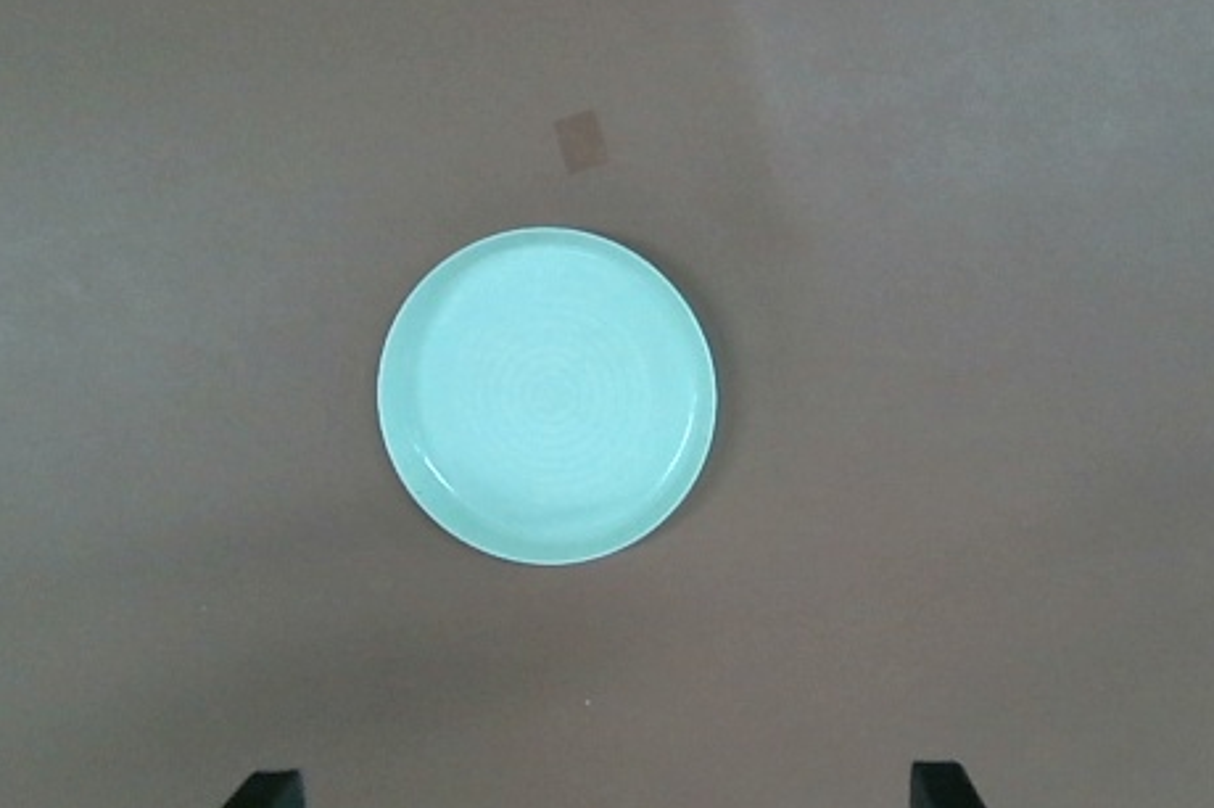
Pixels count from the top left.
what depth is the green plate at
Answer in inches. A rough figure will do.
23 in
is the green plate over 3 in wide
yes
